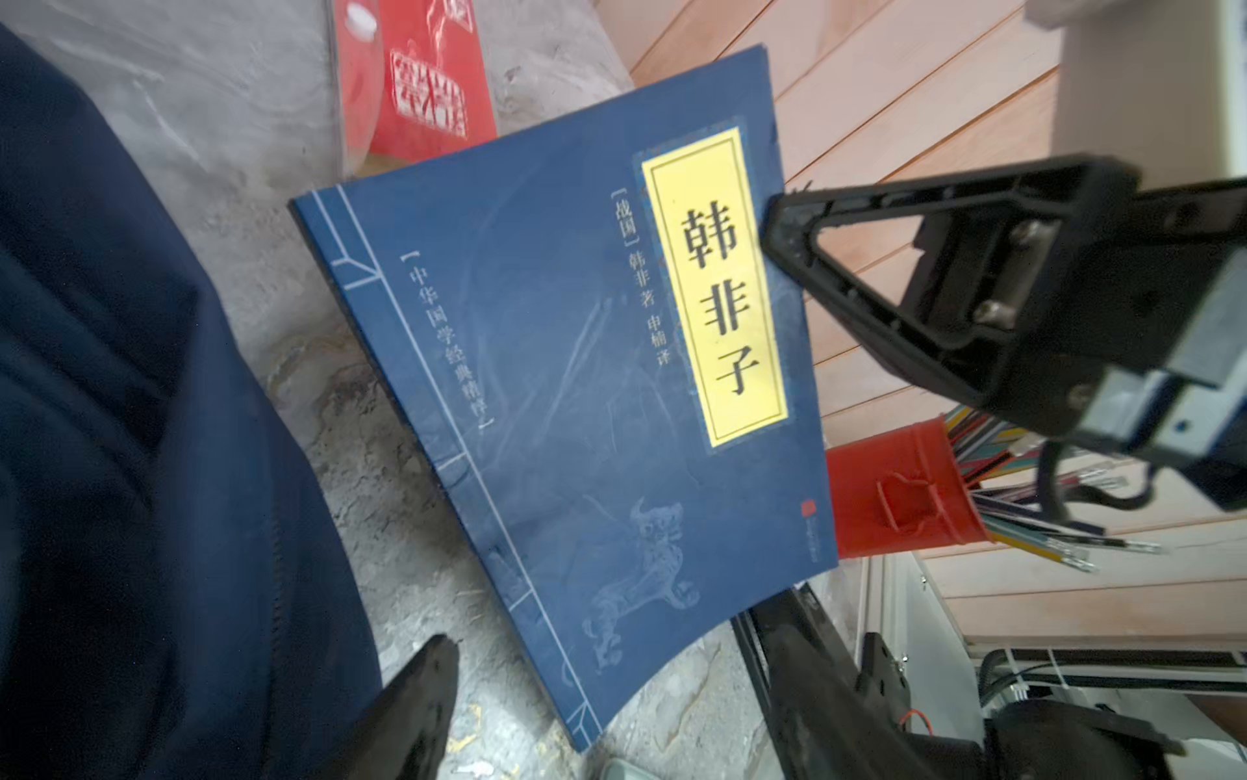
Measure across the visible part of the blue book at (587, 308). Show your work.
Actual size: about 17.7 cm
Edges: (529, 129), (695, 639)
Size in pixels = sqrt((695 - 529)^2 + (639 - 129)^2) = 536 px
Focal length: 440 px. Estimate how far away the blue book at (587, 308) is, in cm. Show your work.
Depth = focal length * actual size / size in pixels = 440 * 17.7 / 536 = 14.5 cm
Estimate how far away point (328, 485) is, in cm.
14.3
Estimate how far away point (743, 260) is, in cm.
14.2
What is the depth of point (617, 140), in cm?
12.6
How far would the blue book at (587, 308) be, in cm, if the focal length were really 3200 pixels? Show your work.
Depth = focal length * actual size / size in pixels = 3200 * 17.7 / 536 = 105.7 cm
